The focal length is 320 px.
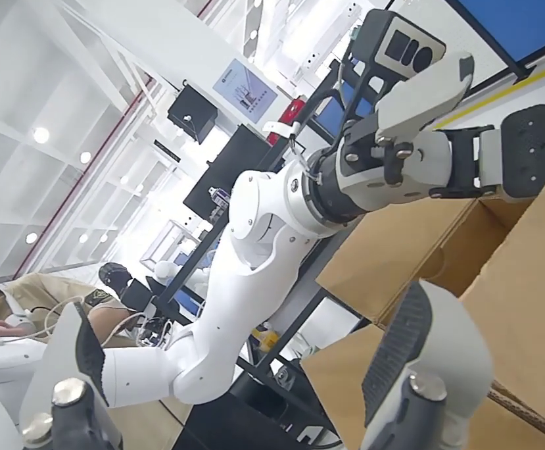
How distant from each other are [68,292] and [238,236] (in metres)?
0.753

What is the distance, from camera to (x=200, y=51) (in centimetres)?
454.9

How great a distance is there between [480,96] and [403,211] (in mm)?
3111

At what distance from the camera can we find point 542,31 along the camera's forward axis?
222.9 cm

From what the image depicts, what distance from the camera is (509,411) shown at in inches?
8.58

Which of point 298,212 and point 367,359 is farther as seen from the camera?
point 367,359

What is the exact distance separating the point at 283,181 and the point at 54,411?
25.9cm

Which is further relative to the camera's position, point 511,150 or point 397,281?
point 397,281

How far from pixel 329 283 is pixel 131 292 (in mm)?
1349

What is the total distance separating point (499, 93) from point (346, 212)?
3.127 m

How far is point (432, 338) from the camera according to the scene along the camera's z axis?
0.078 m

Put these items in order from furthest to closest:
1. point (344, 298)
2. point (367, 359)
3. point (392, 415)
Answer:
1. point (344, 298)
2. point (367, 359)
3. point (392, 415)

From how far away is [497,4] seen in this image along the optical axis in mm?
2282

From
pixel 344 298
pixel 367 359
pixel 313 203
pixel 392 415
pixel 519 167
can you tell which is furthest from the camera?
pixel 344 298

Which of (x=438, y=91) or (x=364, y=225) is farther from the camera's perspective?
(x=364, y=225)

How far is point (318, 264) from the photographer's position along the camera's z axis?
41.59 inches

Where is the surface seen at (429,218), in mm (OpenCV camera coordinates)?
(232, -4, 486)

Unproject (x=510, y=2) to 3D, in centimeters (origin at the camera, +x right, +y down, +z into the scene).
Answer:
(157.0, -147.0, 221.4)

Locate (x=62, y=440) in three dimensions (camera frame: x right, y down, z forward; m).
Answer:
(-0.045, 0.046, 0.059)

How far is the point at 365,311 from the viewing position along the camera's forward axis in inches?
18.35

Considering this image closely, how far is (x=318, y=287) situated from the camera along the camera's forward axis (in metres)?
0.882

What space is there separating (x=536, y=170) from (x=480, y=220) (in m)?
0.291

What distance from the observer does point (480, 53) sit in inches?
104.04
